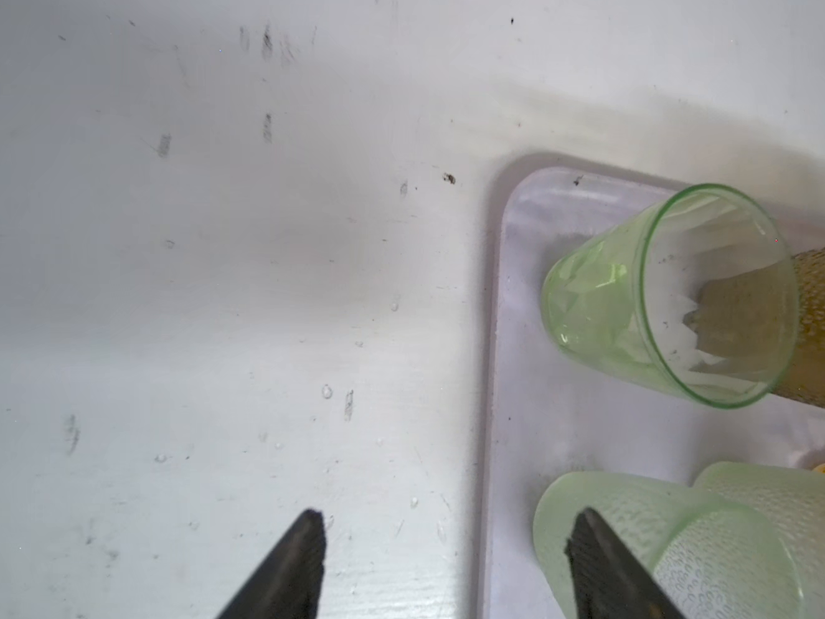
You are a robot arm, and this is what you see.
> Approach-axis distance from fingertips to the tray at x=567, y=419, please. Reply in plain English.
That'd be 9.9 cm.
> Relative to my gripper, is the tray on the left or the right? Reply in plain English.
Right!
